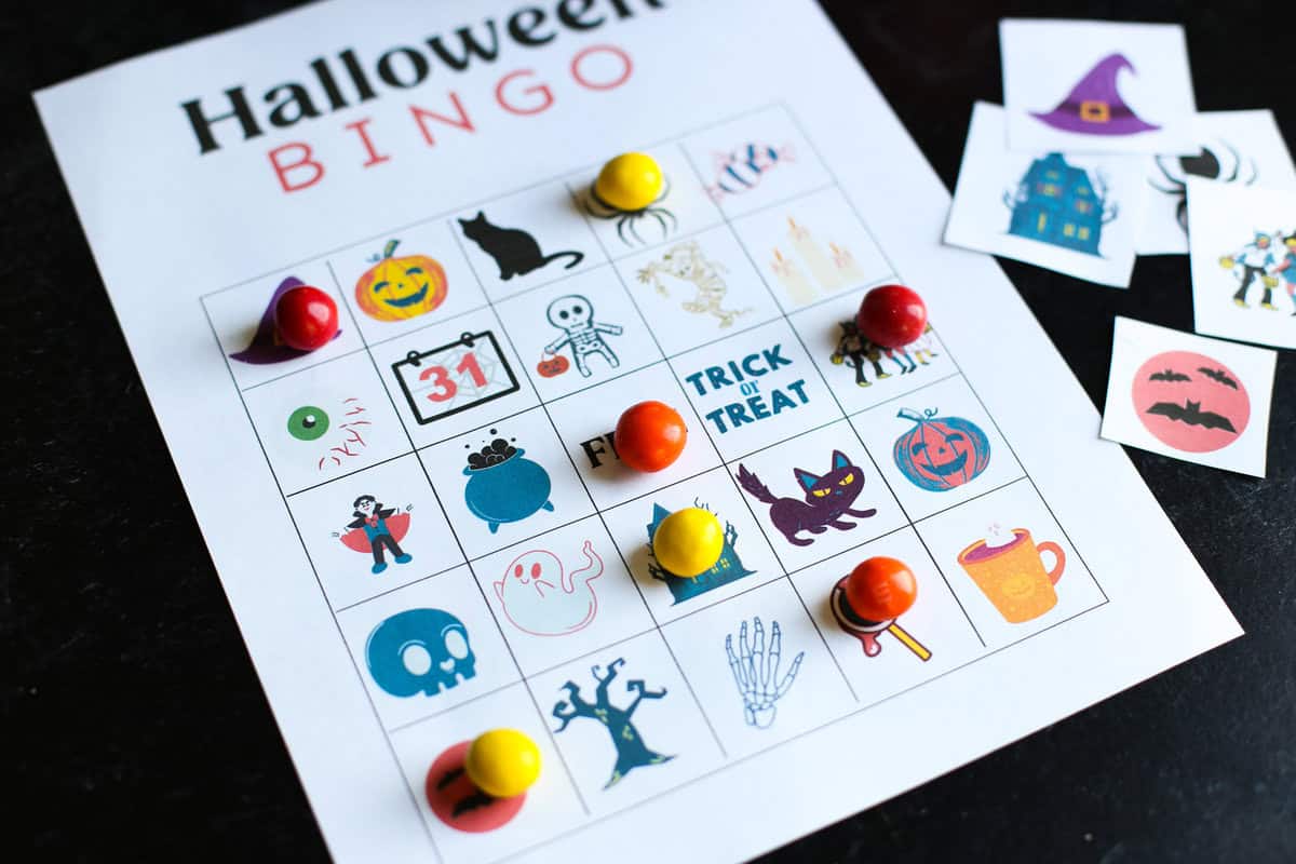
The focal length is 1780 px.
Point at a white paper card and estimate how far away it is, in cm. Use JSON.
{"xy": [1045, 206], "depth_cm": 44.3}
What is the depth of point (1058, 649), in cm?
38.7
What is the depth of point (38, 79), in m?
0.46
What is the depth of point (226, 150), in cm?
44.7
